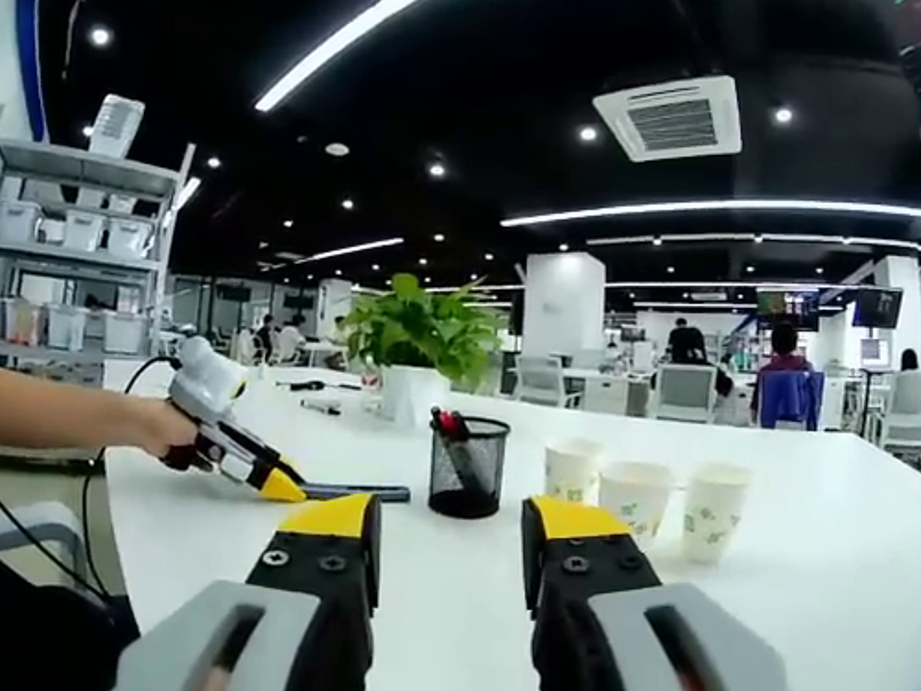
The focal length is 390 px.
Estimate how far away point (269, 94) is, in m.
2.255
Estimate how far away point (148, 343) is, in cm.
185.6
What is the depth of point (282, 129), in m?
3.061
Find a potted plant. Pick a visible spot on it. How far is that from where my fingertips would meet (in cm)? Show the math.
Where the fingertips would meet: pixel (470, 483), depth ≈ 12.8 cm
Potted plant: pixel (428, 339), depth ≈ 80.2 cm
Forward = object depth - fingertip depth = 80.2 - 12.8 = 67.4 cm
Right of the fingertips ≈ -3.1 cm
Down from the fingertips ≈ -2.4 cm
Total distance = √(forward² + right² + down²) = √(67.4² + (-3.1)² + (-2.4)²) = 67.5 cm
